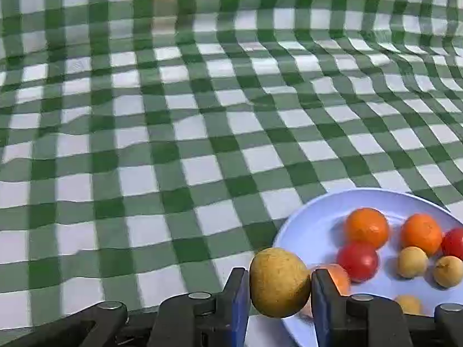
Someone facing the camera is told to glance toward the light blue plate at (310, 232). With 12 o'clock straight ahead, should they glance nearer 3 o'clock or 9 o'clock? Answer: 9 o'clock
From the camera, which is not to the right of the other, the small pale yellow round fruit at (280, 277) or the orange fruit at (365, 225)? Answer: The small pale yellow round fruit
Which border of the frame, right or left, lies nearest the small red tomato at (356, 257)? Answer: Right
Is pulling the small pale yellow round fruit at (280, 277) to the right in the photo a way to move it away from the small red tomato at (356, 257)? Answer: No
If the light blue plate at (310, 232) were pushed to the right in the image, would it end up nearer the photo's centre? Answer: No
